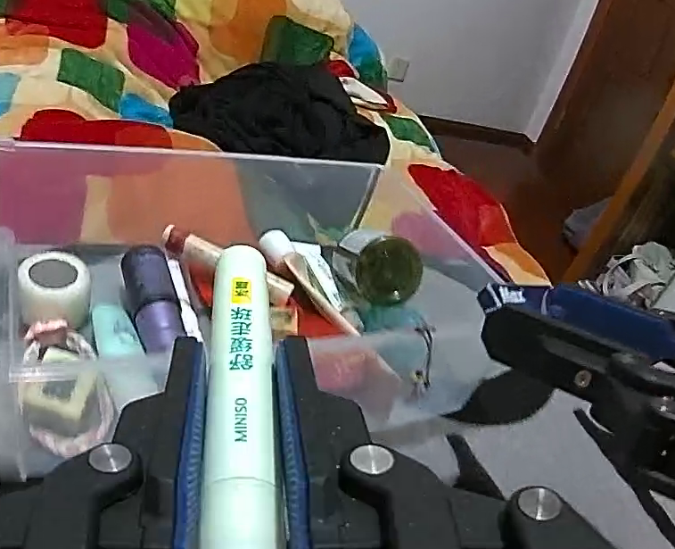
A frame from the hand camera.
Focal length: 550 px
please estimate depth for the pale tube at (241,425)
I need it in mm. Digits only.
101
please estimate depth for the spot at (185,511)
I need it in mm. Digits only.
73
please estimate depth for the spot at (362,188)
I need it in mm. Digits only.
375
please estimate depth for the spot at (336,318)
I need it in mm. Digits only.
294
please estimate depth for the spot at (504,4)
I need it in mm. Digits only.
2022
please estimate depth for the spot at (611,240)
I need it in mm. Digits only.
1501
